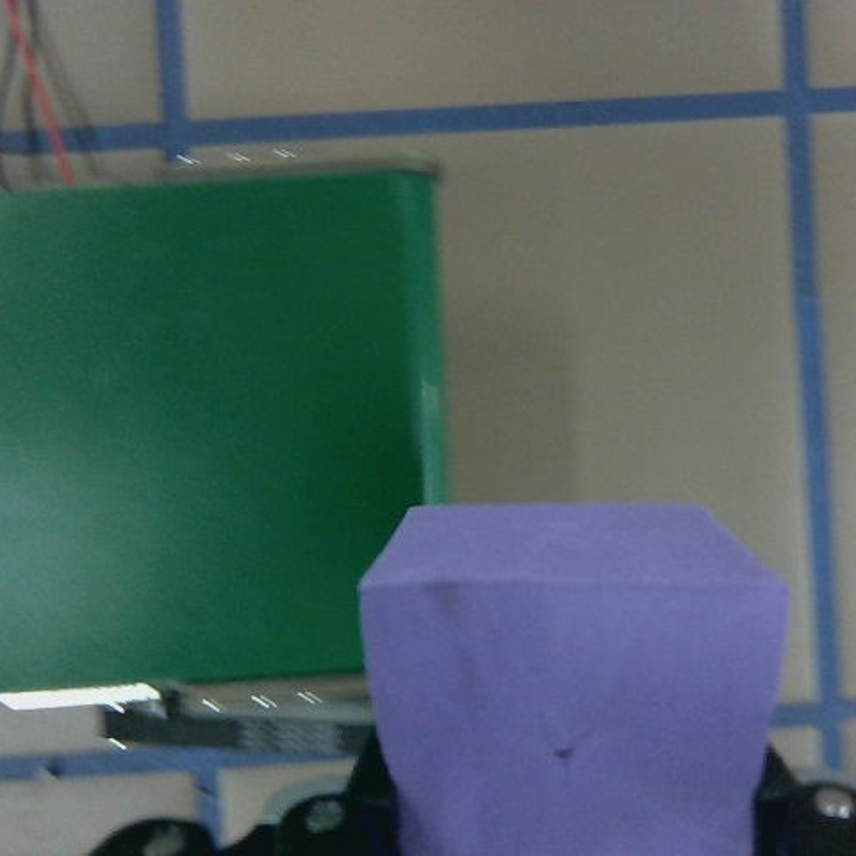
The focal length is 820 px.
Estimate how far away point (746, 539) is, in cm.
32.3
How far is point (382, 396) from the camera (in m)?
0.246
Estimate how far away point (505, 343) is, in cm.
31.7
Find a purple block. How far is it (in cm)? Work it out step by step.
Location: (575, 660)
Opposite edges: (370, 680), (778, 680)
Size in pixels = 778 - 370 = 408 px
Real size ≈ 6.3 cm
Distance = focal length × real size / size in pixels = 820 × 6.3 / 408 = 12.7 cm
